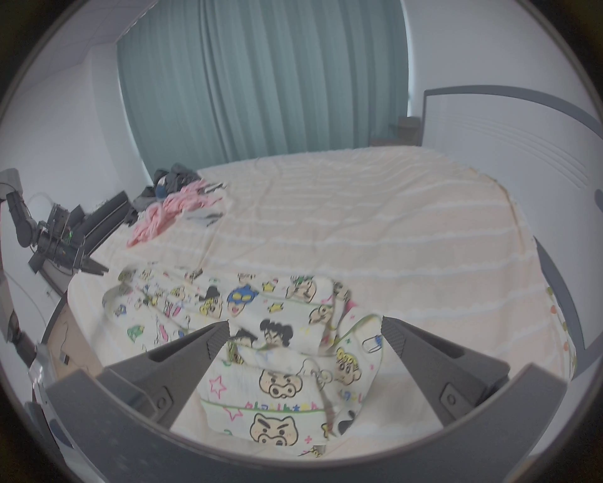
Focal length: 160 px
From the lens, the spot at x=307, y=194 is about 54.1 cm away.
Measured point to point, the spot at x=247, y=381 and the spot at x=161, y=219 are 64.4 cm apart.
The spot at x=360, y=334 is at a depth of 19.8 cm.
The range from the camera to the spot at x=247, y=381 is 14.8 cm.
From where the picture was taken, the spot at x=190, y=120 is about 126.5 cm away.
